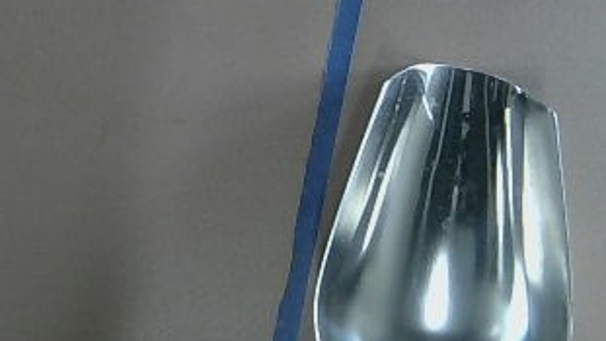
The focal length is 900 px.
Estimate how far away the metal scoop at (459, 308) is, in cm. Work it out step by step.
Actual size: about 10.1 cm
Edge pixels: (314, 308), (569, 308)
Apparent size = 569 - 314 = 255 px
Distance from the camera = focal length * actual size / apparent size = 900 * 10.1 / 255 = 35.6 cm
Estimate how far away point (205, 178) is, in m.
0.387
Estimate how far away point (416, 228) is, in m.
0.366
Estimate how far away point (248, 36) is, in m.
0.385
